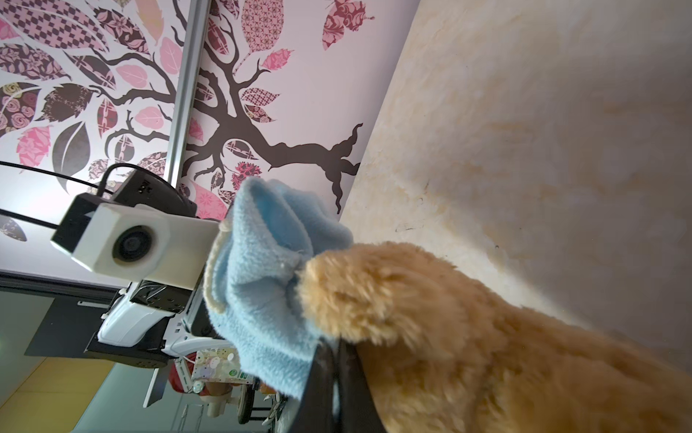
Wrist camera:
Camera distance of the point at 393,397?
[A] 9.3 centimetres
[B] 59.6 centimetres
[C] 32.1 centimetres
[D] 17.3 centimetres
[A]
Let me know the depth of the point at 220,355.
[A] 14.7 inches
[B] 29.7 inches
[B]
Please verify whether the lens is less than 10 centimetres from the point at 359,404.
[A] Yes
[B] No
[A]
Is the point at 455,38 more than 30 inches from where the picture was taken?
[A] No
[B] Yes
[A]
